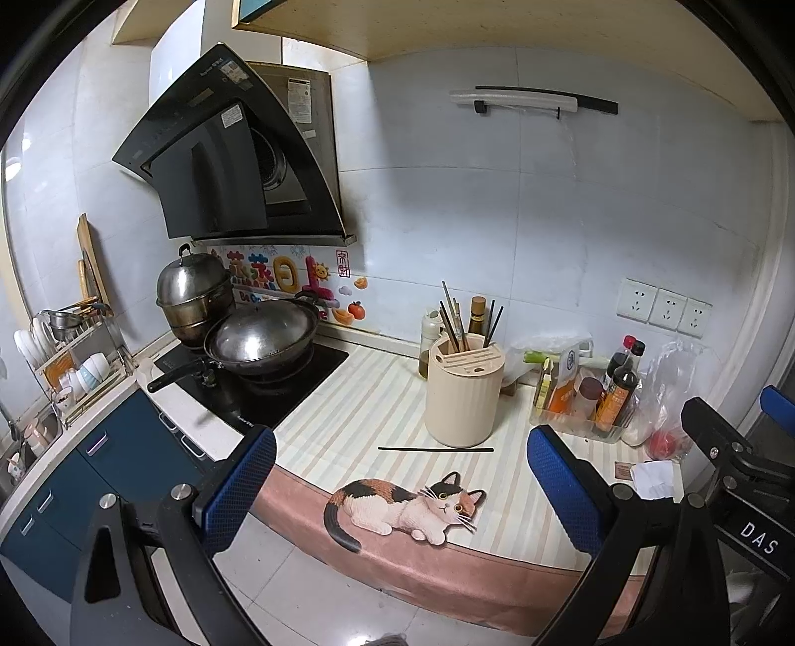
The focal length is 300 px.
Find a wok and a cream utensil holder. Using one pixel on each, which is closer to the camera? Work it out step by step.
Wok: pixel (263, 338), depth ≈ 72.9 cm
Cream utensil holder: pixel (464, 392), depth ≈ 52.0 cm
Depths: 52.0 < 72.9
Answer: cream utensil holder
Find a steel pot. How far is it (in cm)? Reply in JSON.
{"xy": [194, 293], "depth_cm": 80.6}
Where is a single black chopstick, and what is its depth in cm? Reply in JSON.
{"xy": [436, 449], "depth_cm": 60.8}
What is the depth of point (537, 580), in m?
0.339
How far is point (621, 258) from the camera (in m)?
0.501
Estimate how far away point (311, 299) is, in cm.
95.3
